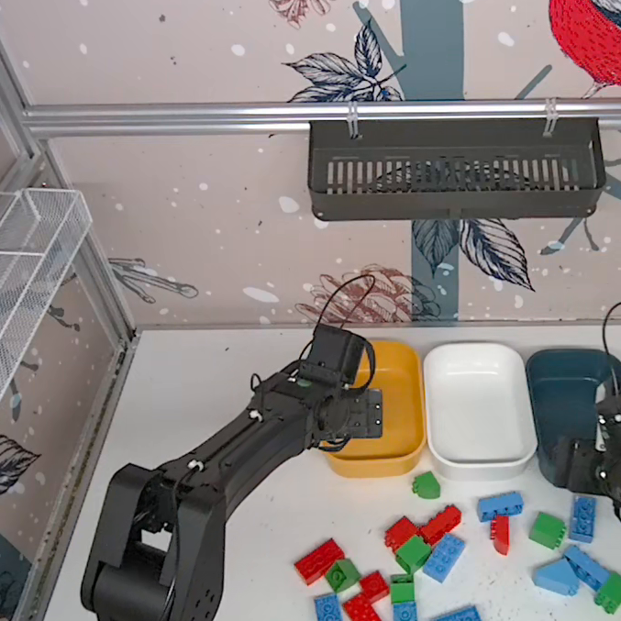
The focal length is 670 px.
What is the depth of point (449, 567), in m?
0.93
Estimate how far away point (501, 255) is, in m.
1.18
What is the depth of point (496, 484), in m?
1.02
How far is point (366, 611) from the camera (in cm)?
87.3
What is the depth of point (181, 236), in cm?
112.2
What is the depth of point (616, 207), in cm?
110.0
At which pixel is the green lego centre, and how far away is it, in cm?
(414, 554), 91.7 cm
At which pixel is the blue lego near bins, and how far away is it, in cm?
(491, 507), 97.1 cm
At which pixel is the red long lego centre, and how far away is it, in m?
(449, 519), 0.952 m
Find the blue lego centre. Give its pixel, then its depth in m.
(441, 563), 0.926 m
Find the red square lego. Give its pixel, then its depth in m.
(403, 530), 0.953 m
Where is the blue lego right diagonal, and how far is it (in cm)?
(591, 570), 90.3 cm
